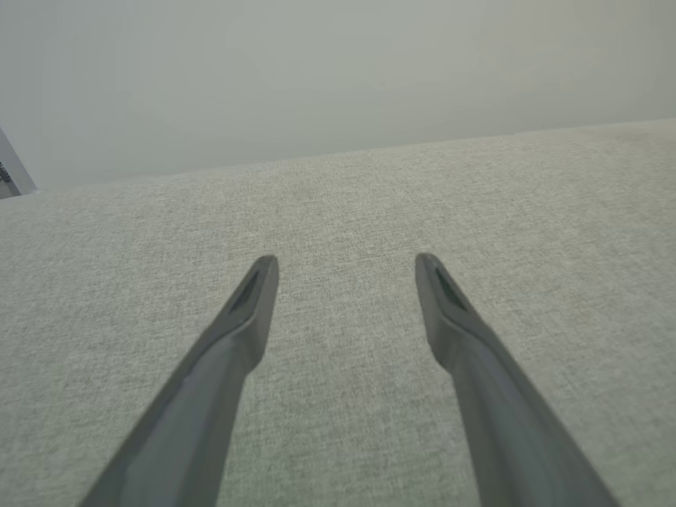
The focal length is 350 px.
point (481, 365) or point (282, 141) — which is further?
point (282, 141)

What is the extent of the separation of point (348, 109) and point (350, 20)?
9.4 centimetres

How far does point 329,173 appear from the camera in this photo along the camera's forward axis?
226mm

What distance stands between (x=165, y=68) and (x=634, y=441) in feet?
1.474

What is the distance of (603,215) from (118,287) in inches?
9.59

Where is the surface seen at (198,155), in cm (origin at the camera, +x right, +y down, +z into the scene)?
(-17.1, -11.9, 41.3)

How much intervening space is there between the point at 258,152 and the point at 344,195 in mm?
261

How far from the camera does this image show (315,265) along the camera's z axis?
0.157 meters

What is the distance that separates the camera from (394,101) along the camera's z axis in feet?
1.396

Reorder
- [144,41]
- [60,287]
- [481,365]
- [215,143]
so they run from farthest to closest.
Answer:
[215,143]
[144,41]
[60,287]
[481,365]

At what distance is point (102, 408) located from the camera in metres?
0.109

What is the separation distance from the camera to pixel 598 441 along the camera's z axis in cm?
9.8

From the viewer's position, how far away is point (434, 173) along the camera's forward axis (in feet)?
0.737

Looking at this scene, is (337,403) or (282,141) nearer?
(337,403)

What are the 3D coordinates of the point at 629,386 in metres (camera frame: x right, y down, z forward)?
(0.094, 0.043, 0.110)

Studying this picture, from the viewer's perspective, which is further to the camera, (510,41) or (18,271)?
(510,41)

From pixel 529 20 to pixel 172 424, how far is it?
54.0cm

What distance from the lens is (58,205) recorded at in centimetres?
21.5

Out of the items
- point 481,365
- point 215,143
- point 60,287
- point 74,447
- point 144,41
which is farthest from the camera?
point 215,143

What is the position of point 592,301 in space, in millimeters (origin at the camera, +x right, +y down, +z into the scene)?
(102, 19, 137)

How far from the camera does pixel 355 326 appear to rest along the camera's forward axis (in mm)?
130

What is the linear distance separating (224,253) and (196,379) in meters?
0.103

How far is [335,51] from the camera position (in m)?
0.374
